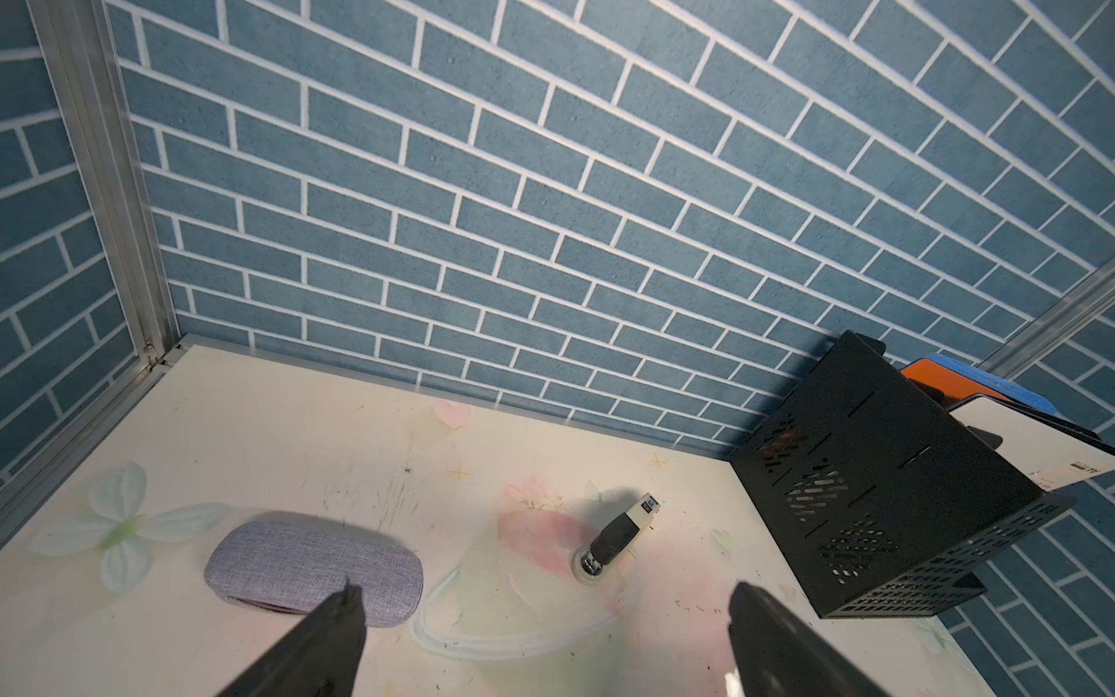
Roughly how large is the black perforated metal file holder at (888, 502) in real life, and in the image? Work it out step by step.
True size ≈ 26.9 cm
Edge pixels: (802, 586), (955, 420)
Size in the image = √((955 − 802)² + (586 − 420)²) = 226 px
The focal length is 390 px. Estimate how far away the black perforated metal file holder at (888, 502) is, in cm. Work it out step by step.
Depth = focal length × true size ÷ size in the image = 390 × 26.9 ÷ 226 = 46.4 cm
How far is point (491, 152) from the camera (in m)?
0.400
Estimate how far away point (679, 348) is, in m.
0.570
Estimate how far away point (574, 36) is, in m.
0.352
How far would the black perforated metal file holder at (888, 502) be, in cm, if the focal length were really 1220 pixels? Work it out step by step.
Depth = focal length × true size ÷ size in the image = 1220 × 26.9 ÷ 226 = 145.2 cm
